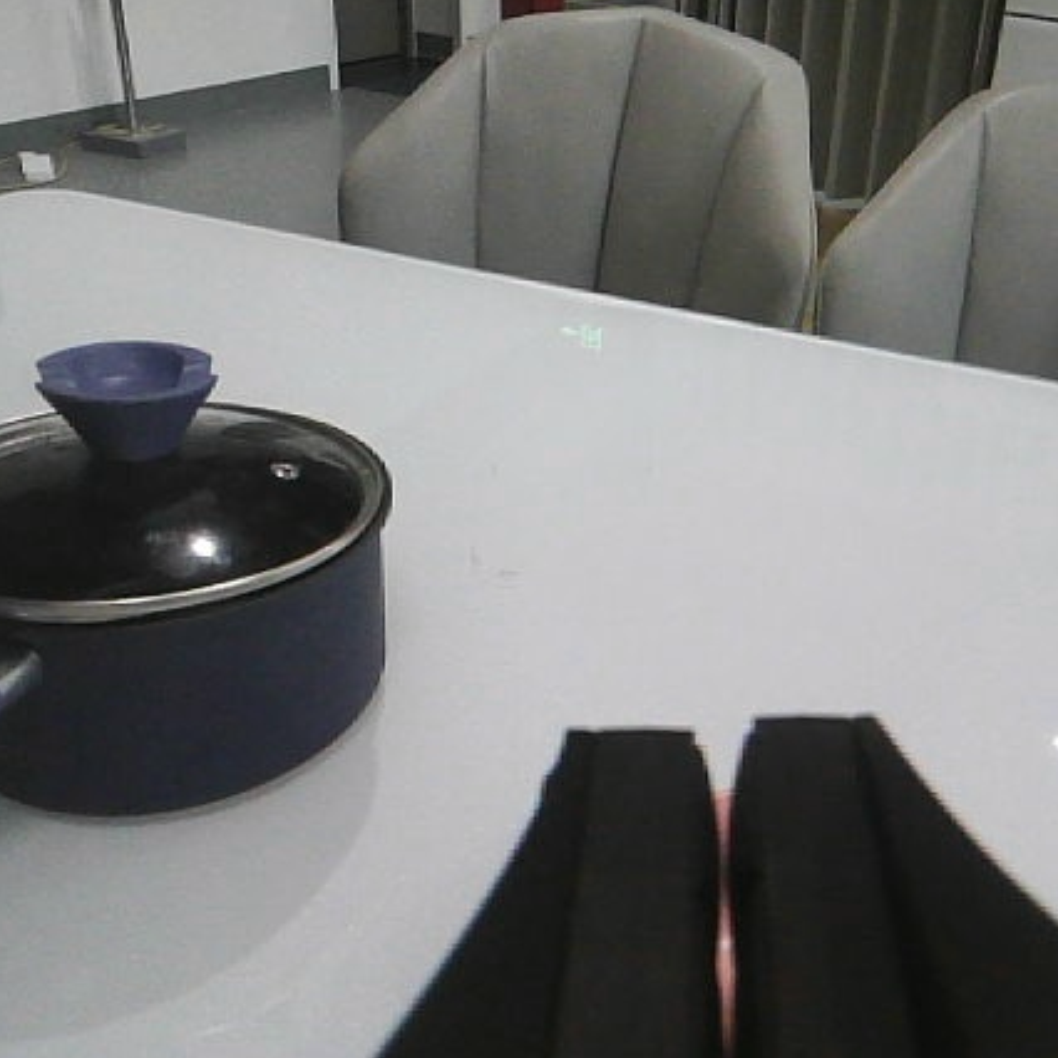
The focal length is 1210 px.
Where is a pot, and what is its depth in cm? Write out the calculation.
Position in the image: (147, 567)
Edges: (150, 343), (150, 810)
Apparent size = 810 - 343 = 467 px
Actual size ≈ 16.6 cm
Distance = focal length × actual size / apparent size = 1210 × 16.6 / 467 = 43.0 cm
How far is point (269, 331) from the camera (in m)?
0.83
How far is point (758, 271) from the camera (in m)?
1.06
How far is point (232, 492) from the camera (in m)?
0.44
